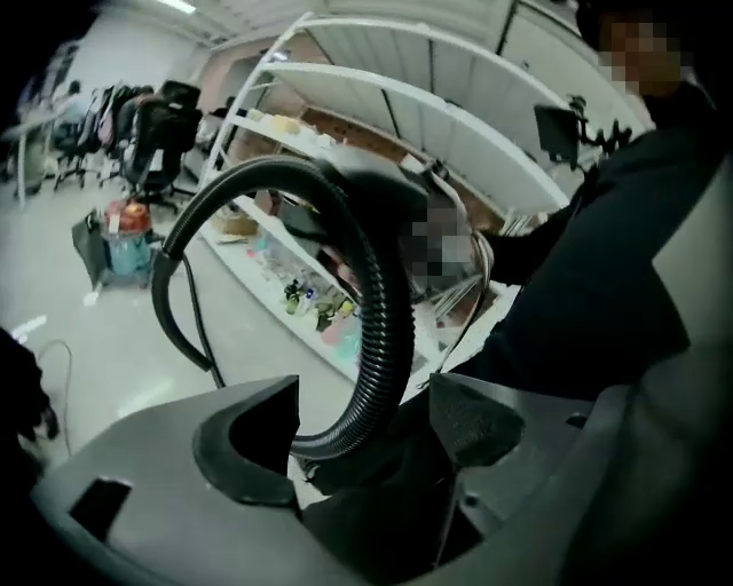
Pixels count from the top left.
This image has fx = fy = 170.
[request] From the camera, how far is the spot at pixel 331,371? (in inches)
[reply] That's 42.4 inches.
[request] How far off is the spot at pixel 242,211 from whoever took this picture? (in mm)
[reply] I'd estimate 1145 millimeters.
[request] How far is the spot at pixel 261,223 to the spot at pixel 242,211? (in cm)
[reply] About 60.3 centimeters apart.
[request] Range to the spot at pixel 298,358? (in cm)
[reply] Depth: 101.0 centimeters.
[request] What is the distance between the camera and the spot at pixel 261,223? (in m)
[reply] The camera is 0.830 meters from the spot at pixel 261,223.
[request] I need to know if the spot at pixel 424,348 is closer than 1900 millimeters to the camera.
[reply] yep
